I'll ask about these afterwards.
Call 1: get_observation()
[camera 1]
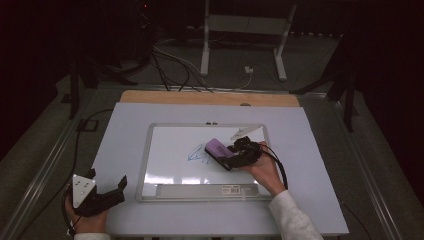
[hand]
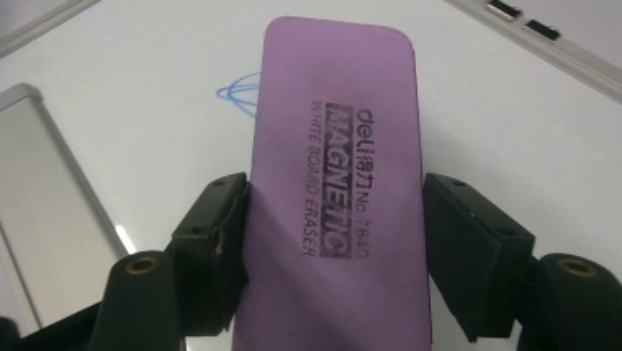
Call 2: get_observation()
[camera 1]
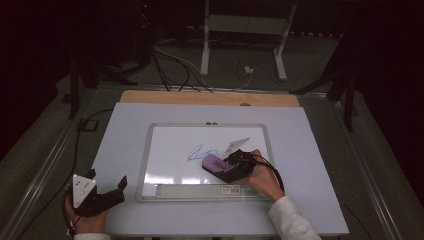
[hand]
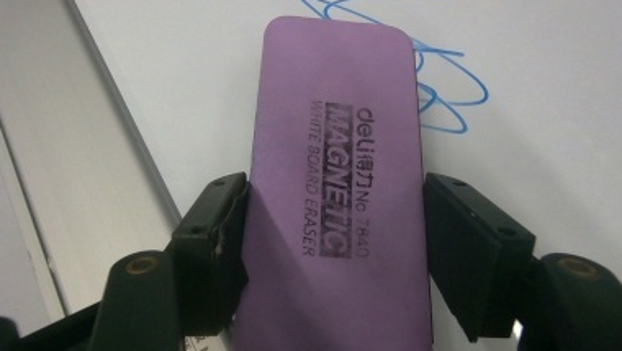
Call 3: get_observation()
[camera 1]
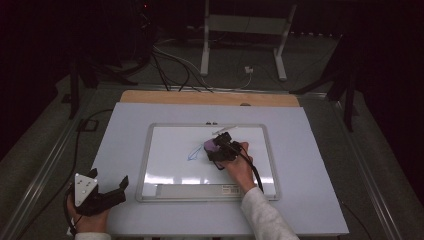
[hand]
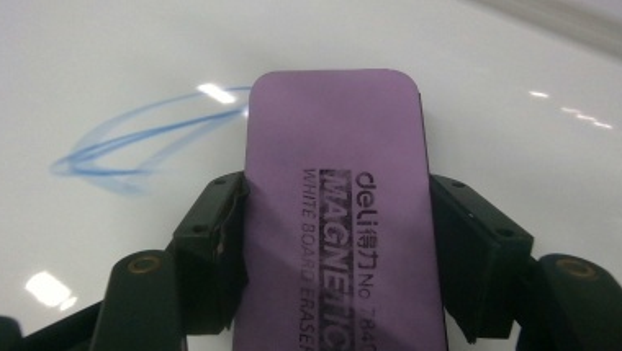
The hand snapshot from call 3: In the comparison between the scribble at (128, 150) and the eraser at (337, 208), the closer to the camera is the eraser.
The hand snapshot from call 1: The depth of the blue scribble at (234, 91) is twenty-one centimetres.
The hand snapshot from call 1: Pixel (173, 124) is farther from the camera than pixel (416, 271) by eleven centimetres.
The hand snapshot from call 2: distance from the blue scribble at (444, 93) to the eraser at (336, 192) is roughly eight centimetres
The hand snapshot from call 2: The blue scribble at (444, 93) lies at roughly fifteen centimetres from the camera.
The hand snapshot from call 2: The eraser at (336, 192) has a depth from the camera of nine centimetres.
